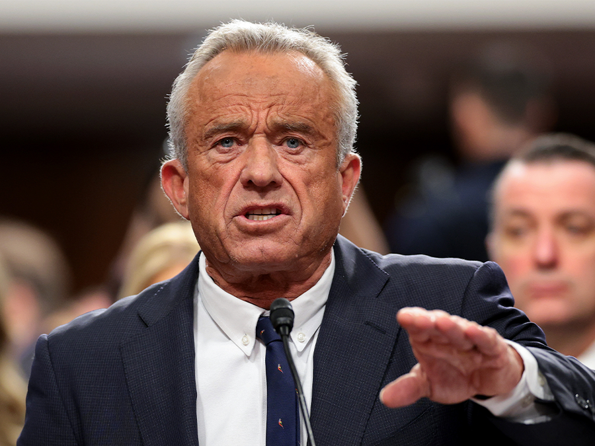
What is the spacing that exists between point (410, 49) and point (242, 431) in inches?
381

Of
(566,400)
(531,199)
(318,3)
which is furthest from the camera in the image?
(318,3)

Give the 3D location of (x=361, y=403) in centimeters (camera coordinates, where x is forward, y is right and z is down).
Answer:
(370, 13, 36)

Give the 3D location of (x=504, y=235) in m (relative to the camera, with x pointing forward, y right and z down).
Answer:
(6.32, 0.70, 0.04)

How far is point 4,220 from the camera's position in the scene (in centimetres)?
1644

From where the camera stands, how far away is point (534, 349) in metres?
3.36

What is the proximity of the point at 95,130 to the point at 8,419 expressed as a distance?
419 inches

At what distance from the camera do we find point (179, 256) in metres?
5.99

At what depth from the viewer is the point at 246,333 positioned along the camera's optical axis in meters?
4.04

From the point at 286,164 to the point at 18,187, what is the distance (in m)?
14.5

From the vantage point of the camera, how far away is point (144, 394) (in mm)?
3813

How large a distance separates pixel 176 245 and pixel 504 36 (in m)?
6.95

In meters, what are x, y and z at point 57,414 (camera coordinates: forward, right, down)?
(3.84, -0.49, 0.39)

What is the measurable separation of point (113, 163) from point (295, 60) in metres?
14.1

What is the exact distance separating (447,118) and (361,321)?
12366mm

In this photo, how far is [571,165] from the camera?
20.7 ft

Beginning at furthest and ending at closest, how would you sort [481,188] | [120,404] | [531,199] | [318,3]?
[318,3] → [481,188] → [531,199] → [120,404]

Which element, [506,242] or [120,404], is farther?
[506,242]

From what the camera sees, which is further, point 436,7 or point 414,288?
point 436,7

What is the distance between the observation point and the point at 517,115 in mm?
8585

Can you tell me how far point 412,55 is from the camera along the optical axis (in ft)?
44.1

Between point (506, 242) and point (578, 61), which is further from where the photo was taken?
point (578, 61)

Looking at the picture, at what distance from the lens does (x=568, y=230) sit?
6.17 m
